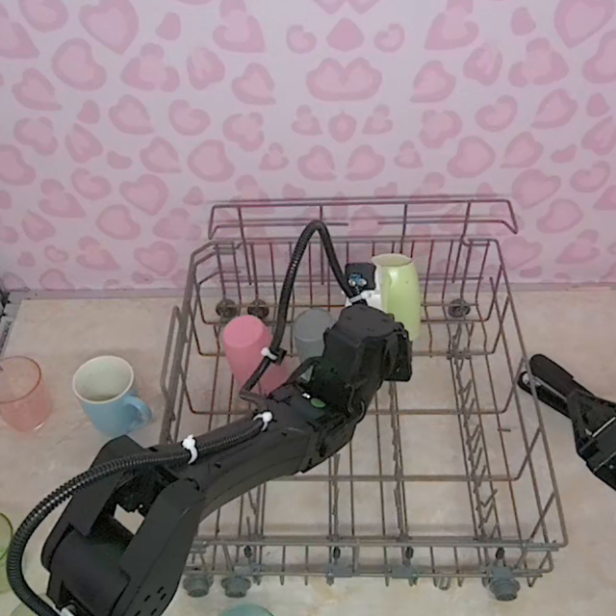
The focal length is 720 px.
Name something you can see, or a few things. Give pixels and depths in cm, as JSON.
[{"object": "transparent pink cup", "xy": [26, 394], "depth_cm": 99.1}]
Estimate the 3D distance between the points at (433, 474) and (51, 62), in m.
0.76
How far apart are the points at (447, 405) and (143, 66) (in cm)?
63.8
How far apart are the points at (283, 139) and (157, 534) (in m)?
0.70
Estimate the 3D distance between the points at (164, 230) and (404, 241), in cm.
38.9
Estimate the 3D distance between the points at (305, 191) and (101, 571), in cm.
73.0
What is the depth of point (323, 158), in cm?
107.8
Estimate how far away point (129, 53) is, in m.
0.95
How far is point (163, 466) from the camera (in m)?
0.55
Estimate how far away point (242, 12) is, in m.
0.92
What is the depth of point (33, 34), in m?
0.93
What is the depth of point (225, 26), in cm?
92.8
